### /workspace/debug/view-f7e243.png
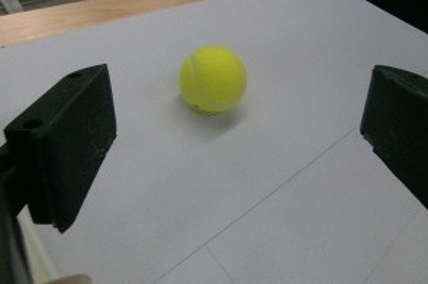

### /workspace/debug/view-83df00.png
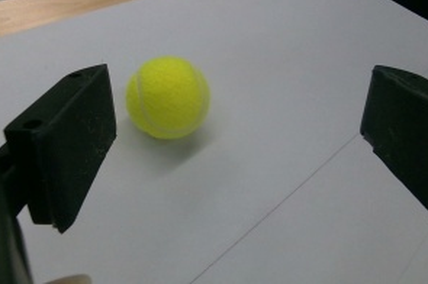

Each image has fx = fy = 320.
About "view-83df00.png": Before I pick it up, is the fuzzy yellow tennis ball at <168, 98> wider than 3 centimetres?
yes
